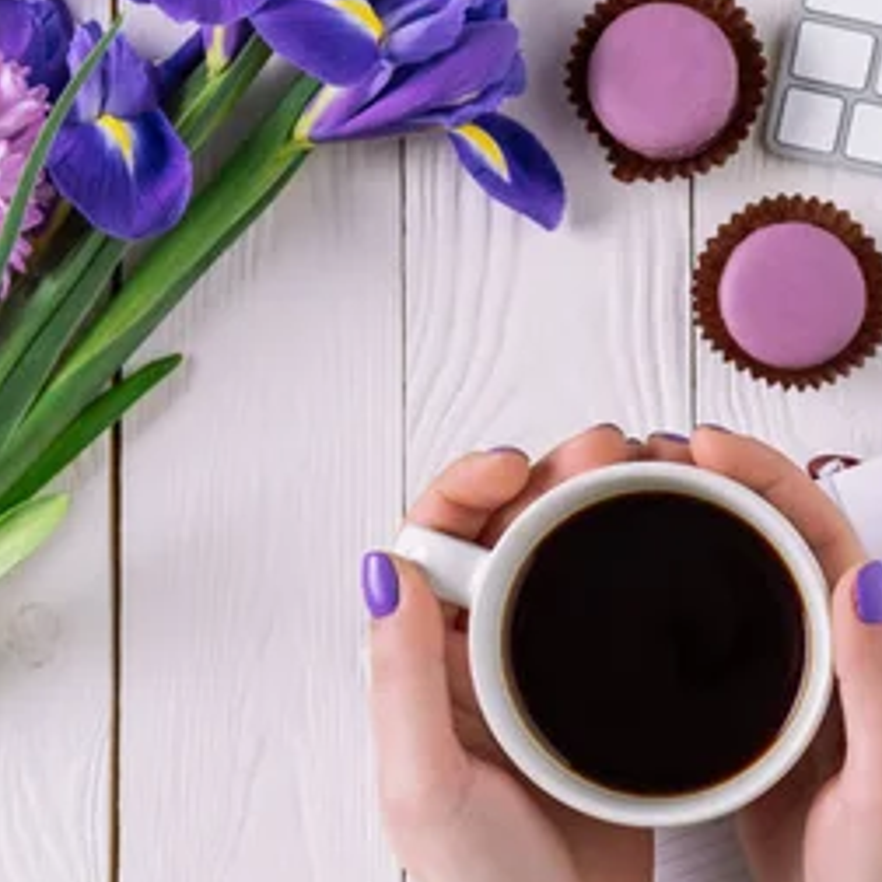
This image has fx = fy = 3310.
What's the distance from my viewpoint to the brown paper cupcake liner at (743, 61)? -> About 88.9 cm.
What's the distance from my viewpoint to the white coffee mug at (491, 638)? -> About 79.2 cm.
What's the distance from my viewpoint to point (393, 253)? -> About 90.7 cm.
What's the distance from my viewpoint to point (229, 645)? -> About 90.5 cm.
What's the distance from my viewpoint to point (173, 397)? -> About 90.3 cm.
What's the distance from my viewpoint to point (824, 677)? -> About 80.5 cm.
